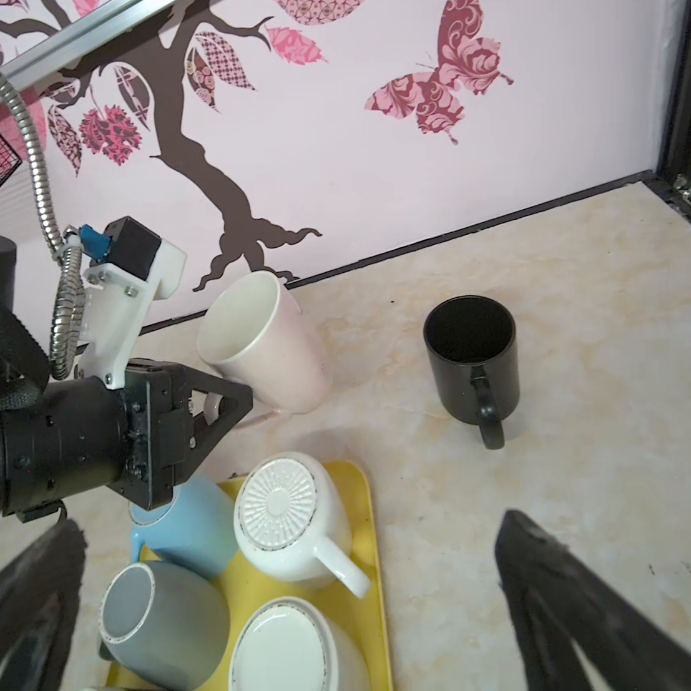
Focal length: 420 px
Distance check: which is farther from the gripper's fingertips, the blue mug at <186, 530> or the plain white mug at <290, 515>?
the blue mug
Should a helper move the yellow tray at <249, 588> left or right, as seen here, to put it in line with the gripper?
right
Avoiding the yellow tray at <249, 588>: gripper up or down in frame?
up
